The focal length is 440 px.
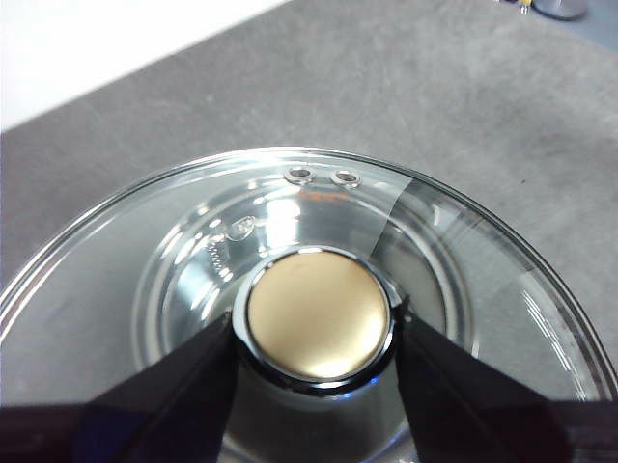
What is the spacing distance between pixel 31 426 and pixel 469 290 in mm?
161

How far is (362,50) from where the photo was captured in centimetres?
71.9

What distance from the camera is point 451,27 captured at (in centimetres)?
77.0

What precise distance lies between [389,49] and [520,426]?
29.20 inches

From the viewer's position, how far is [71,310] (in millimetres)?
170

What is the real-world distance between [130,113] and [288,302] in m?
0.594

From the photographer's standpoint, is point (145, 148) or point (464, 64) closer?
point (145, 148)

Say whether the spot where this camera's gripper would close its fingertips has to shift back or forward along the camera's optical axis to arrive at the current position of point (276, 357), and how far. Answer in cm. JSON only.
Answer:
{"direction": "back", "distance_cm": 3.1}

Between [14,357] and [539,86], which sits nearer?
[14,357]

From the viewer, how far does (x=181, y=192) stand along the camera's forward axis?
0.629ft

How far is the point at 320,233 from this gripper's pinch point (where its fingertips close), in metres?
0.066

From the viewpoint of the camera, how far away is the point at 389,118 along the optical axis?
624mm

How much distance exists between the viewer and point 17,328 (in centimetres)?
16.0

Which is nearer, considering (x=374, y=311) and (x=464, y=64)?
(x=374, y=311)

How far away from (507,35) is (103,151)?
2.227ft

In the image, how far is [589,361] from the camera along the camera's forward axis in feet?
0.508

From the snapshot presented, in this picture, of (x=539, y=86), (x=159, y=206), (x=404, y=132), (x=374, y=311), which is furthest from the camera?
(x=539, y=86)

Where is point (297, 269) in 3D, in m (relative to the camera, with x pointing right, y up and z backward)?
(-0.005, -0.010, -0.118)

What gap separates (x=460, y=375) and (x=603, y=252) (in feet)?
1.694

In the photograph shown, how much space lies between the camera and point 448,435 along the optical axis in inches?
3.46

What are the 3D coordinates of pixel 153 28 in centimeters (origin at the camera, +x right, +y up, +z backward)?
(-25.1, 31.4, -67.9)

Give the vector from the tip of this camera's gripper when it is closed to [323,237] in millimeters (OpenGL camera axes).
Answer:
(4, 24, -60)

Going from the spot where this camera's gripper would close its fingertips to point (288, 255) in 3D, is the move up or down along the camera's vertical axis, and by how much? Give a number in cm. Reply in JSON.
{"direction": "up", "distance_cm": 2.0}

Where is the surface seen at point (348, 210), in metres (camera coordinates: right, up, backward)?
(0.014, 0.009, -0.195)

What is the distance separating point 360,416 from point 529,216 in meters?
0.486

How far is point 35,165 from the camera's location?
0.579m

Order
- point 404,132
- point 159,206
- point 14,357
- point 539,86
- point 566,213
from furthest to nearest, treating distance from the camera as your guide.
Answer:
1. point 539,86
2. point 404,132
3. point 566,213
4. point 159,206
5. point 14,357
